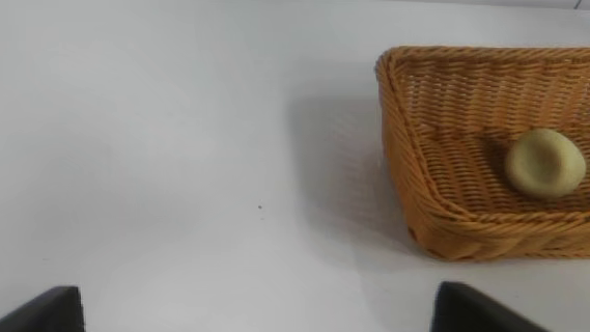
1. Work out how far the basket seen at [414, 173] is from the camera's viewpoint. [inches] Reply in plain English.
From the lens, the basket seen at [414, 173] is about 14.8 in away.
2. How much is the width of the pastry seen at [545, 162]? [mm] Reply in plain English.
The pastry seen at [545, 162] measures 61 mm across.
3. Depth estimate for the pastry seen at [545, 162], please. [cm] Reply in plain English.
Looking through the camera, the pastry seen at [545, 162] is about 44.7 cm away.
